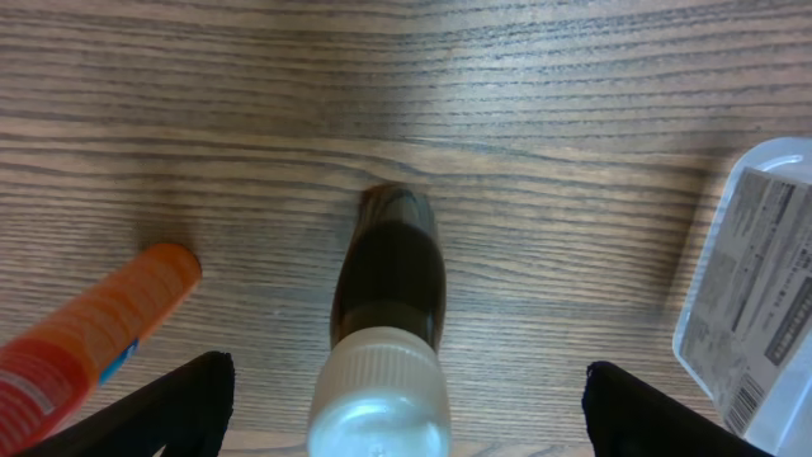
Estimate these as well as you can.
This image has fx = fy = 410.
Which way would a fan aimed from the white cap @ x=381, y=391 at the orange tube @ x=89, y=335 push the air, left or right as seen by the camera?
left
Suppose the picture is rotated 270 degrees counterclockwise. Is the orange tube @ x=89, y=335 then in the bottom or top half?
top
